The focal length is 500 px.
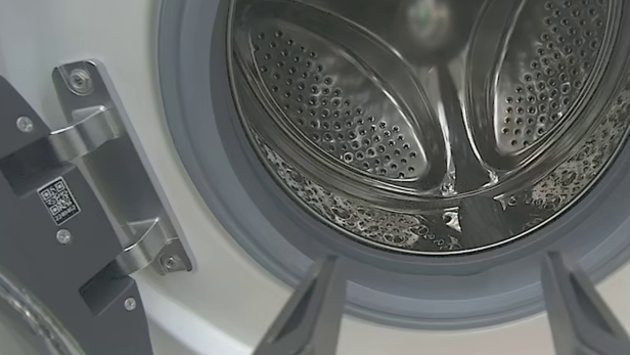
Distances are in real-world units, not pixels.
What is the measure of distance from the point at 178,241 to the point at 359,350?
5.77 inches

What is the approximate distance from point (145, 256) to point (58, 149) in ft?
0.25

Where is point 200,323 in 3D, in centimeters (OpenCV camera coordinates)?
(-7.6, 10.2, 36.5)

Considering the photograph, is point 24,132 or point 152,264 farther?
point 152,264

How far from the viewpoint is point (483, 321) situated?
0.33 m

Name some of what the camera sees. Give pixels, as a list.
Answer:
- drum (435, 47)

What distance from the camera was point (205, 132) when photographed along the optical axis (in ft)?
1.03

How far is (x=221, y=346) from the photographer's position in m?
0.37

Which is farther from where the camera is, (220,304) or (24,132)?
(220,304)

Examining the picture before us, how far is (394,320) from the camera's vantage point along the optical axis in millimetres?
348

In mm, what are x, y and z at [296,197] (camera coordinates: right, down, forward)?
(-11, 15, 358)

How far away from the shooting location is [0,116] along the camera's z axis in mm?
242

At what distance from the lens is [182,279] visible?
0.35 meters

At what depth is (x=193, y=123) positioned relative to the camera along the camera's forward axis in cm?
31.3

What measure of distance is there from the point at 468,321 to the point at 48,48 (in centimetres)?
29.5

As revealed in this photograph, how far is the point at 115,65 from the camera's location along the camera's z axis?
0.29 metres

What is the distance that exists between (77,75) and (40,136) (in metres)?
0.05
